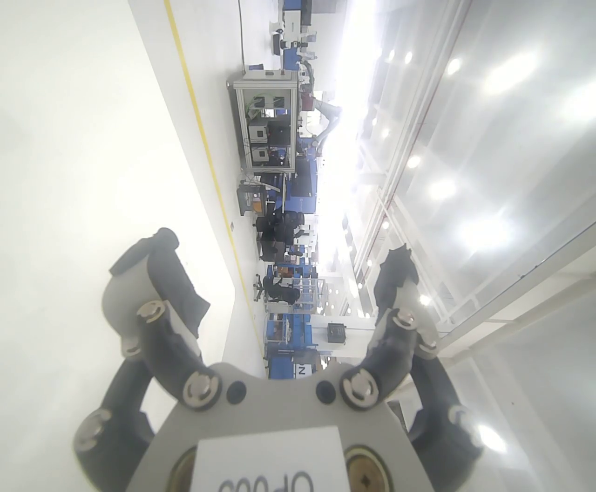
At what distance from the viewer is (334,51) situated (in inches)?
212.34

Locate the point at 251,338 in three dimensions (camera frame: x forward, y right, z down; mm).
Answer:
(4667, -788, 2106)

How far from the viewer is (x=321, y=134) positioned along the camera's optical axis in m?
3.714

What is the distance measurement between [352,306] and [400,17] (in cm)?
848.1

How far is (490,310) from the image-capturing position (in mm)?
3998

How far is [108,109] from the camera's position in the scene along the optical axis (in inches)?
11.58

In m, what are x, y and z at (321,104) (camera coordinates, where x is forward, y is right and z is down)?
(3.378, 0.560, -2.280)

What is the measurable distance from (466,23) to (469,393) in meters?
8.011

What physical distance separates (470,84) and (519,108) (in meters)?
1.338

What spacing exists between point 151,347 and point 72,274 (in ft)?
0.909

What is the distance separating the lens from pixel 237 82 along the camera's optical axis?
2721 millimetres

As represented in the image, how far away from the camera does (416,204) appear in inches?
240.41

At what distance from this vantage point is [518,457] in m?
3.398

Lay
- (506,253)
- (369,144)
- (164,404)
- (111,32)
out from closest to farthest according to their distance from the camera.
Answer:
(111,32) < (164,404) < (506,253) < (369,144)

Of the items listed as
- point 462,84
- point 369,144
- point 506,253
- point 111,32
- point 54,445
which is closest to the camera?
point 54,445

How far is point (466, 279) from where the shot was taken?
4755 millimetres

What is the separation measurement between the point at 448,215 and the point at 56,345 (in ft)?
21.150

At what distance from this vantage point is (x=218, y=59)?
231.0cm

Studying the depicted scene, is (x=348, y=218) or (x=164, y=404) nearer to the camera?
(x=164, y=404)

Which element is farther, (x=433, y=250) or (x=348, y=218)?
(x=348, y=218)

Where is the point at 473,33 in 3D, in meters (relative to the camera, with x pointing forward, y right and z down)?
(4.309, 3.888, -4.381)

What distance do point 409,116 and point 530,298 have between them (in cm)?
501.7
